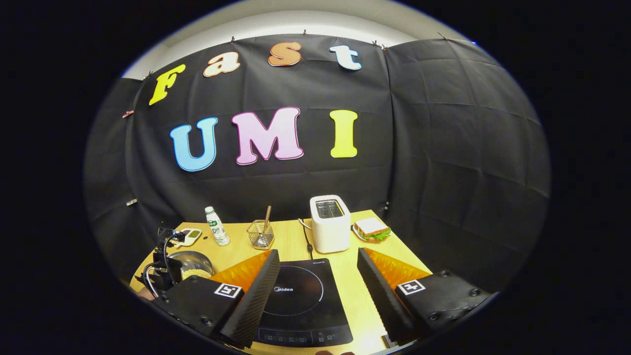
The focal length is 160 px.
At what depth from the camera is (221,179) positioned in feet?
2.609

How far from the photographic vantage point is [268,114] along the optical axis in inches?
29.81

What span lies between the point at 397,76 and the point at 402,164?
2.396 feet

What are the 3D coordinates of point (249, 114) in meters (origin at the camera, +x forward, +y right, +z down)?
(0.734, -0.360, -0.413)

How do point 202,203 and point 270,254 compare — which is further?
point 202,203

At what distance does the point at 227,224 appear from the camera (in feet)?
2.497

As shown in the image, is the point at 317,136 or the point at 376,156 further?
the point at 376,156

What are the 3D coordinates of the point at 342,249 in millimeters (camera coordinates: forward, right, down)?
(520, 97, 279)

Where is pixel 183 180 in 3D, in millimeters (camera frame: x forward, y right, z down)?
(711, -813, -6)

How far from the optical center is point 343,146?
0.894 m

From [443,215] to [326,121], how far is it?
93.9 centimetres

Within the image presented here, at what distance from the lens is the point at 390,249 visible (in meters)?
0.491

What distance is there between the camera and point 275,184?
0.877m

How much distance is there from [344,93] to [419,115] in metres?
0.487

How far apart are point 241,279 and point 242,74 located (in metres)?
1.035

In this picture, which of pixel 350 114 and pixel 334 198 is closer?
pixel 334 198

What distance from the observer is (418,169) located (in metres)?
0.824

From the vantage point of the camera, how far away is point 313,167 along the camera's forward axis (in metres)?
0.895

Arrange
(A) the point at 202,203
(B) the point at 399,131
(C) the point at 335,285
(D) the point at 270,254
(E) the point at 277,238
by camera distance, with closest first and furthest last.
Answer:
1. (D) the point at 270,254
2. (C) the point at 335,285
3. (E) the point at 277,238
4. (A) the point at 202,203
5. (B) the point at 399,131

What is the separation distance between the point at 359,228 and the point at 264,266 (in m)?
0.573

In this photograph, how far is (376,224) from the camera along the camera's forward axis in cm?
60.3

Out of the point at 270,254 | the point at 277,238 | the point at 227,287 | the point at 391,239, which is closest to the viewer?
the point at 227,287

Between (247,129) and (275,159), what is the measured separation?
253 mm
